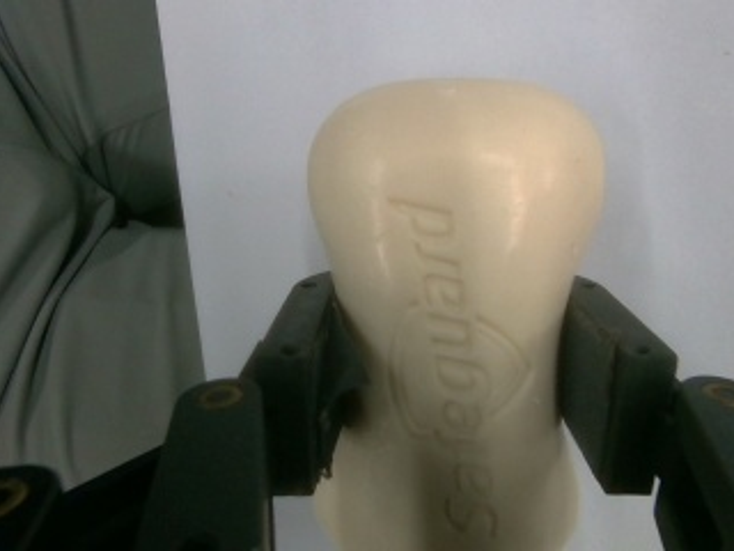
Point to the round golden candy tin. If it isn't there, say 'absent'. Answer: absent
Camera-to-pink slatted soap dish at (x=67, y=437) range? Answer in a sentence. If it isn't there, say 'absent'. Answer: absent
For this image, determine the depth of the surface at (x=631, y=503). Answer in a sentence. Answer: Its depth is about 0.108 metres.
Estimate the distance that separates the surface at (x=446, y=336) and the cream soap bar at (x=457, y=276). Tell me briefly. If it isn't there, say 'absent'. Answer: Just about 0.010 metres.
